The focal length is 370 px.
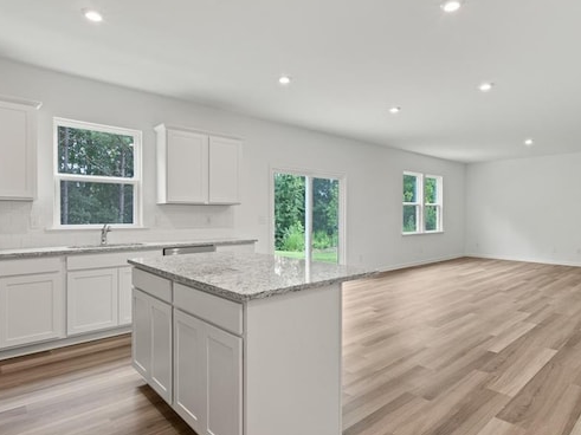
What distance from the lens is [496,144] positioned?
7.08 m

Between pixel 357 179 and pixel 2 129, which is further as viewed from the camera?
pixel 357 179

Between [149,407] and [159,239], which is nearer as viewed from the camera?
[149,407]

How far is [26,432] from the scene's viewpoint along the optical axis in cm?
215

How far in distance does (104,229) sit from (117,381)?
1.75 metres

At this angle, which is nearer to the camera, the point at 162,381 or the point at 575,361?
the point at 162,381

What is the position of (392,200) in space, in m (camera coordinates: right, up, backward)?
(2.15, 0.36, -7.61)

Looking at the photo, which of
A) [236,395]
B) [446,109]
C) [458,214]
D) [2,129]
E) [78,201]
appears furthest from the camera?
[458,214]

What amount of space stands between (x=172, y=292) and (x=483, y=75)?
3.48 meters

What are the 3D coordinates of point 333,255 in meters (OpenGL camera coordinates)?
(0.78, -0.69, -6.59)

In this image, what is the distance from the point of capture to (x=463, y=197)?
9.81 metres

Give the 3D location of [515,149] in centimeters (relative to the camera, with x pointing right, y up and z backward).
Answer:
(479, 145, -757)

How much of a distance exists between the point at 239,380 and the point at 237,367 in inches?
2.1

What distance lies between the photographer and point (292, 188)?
5.96 meters

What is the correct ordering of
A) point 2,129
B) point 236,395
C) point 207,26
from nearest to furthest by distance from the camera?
point 236,395, point 207,26, point 2,129

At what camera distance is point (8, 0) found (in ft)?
8.28

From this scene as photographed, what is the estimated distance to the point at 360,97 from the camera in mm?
4358

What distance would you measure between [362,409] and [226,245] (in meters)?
2.64

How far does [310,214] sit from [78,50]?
3.90 meters

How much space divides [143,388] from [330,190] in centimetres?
463

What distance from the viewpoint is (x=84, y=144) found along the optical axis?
4.05 m

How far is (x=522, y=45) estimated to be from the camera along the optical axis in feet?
9.54

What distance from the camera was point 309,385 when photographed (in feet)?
5.96
